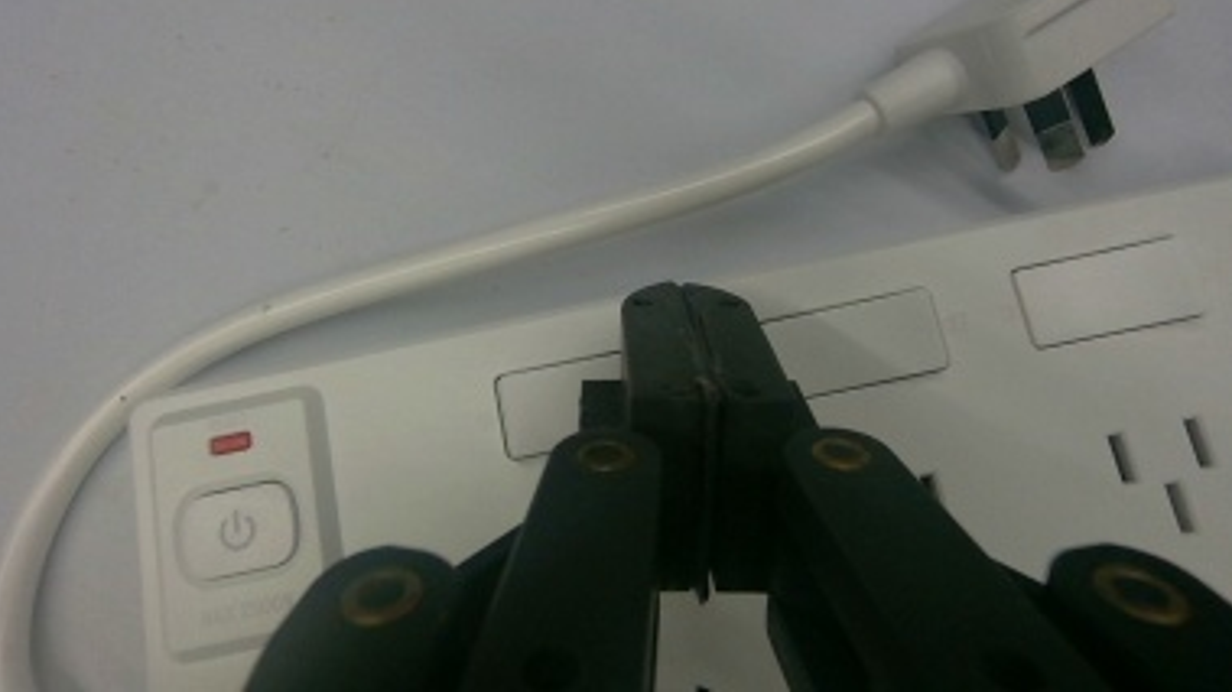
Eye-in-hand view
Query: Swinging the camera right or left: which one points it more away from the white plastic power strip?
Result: Left.
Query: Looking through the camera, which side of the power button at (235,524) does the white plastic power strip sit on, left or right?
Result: Right.
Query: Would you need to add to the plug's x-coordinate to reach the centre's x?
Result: No.
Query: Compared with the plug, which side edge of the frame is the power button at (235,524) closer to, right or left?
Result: Left.
